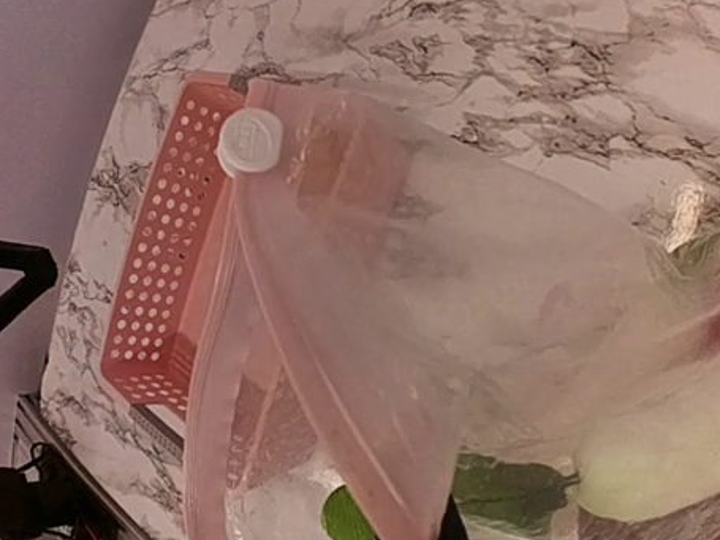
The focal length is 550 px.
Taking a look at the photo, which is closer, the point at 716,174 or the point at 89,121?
the point at 716,174

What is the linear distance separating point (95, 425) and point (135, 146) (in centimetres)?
34.4

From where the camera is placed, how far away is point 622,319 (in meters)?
0.29

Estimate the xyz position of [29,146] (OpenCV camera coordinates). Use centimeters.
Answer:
(-46.5, -16.5, 65.6)

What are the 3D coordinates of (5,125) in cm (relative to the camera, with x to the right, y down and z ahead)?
(-48.6, -18.7, 61.9)

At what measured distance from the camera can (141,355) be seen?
50.1 centimetres

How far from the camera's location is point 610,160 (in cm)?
32.9

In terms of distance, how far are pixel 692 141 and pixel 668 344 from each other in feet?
0.45

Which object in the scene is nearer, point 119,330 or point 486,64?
point 486,64

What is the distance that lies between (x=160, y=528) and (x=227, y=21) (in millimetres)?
562

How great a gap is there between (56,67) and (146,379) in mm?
477

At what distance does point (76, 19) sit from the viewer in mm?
651

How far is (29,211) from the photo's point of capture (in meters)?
0.68

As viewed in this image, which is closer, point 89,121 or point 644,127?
point 644,127

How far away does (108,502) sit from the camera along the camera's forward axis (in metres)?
0.58

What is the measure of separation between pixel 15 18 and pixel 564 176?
27.63 inches

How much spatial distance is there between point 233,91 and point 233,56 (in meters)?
0.15

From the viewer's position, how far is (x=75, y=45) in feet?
2.18

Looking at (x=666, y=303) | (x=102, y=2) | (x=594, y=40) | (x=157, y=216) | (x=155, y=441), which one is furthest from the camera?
(x=102, y=2)

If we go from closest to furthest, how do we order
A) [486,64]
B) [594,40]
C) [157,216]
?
1. [594,40]
2. [486,64]
3. [157,216]

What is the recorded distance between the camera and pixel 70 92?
0.68 metres

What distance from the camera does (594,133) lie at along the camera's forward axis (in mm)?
337

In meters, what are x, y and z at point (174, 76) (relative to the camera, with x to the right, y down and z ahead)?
(-0.223, -0.225, 0.597)
